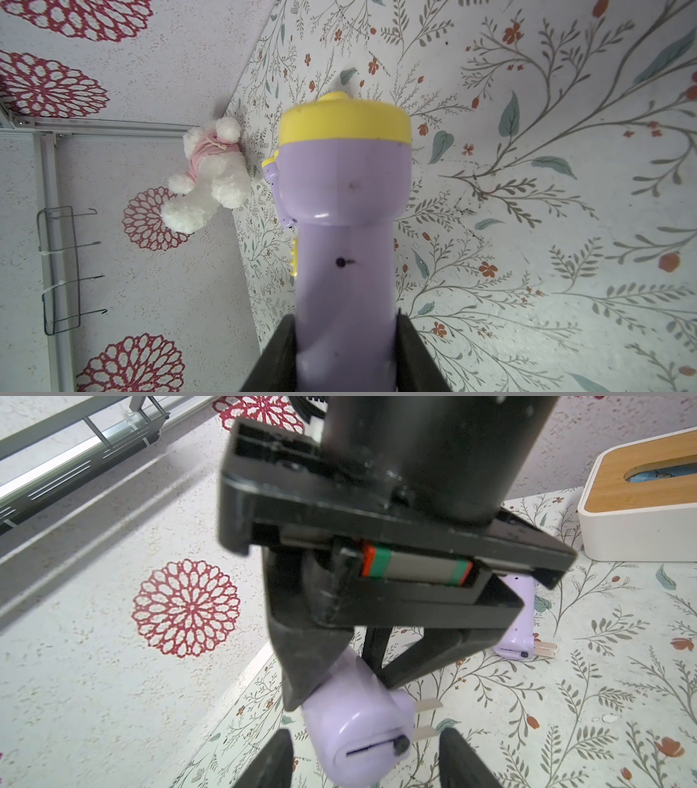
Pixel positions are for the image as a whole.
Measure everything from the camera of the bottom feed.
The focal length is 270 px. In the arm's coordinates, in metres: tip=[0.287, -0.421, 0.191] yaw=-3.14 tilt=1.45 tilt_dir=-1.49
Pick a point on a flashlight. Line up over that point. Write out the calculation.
Flashlight: pixel (357, 712)
Spot straight below the gripper: (370, 741)
Offset right in the picture ≈ 0.002 m
Offset up in the picture ≈ 0.003 m
Picture right, in the arm's axes = (cos(yaw), sin(yaw)) = (cos(-3.14), sin(-3.14)) = (-1.000, -0.002)
Picture up, in the arm's axes = (-sin(yaw), cos(yaw)) = (0.002, -1.000)
Move = offset right · picture right + offset up · picture up = 0.002 · (-1.000, -0.002) + 0.003 · (0.002, -1.000) = (-0.002, -0.003) m
Target = tip + move = (0.287, -0.421) + (-0.002, -0.003) = (0.285, -0.424) m
Length of the move = √((-0.002)² + (-0.003)²) = 0.004 m
Already lined up (within 0.02 m)? 0.004 < 0.02, so yes
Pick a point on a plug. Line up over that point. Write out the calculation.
Plug: pixel (426, 732)
Spot straight below the gripper: (370, 741)
Offset right in the picture ≈ -0.046 m (as if seen from straight overhead; perspective puts the point's pixel right of the landing spot)
Offset up in the picture ≈ 0.099 m
Picture right, in the arm's axes = (cos(yaw), sin(yaw)) = (cos(-3.14), sin(-3.14)) = (-1.000, -0.002)
Picture up, in the arm's axes = (-sin(yaw), cos(yaw)) = (0.002, -1.000)
Move = offset right · picture right + offset up · picture up = -0.046 · (-1.000, -0.002) + 0.099 · (0.002, -1.000) = (0.046, -0.099) m
Target = tip + move = (0.287, -0.421) + (0.046, -0.099) = (0.333, -0.520) m
Length of the move = √(0.046² + (-0.099)²) = 0.109 m
Already lined up (within 0.02 m)? 0.109 ≥ 0.02, so no
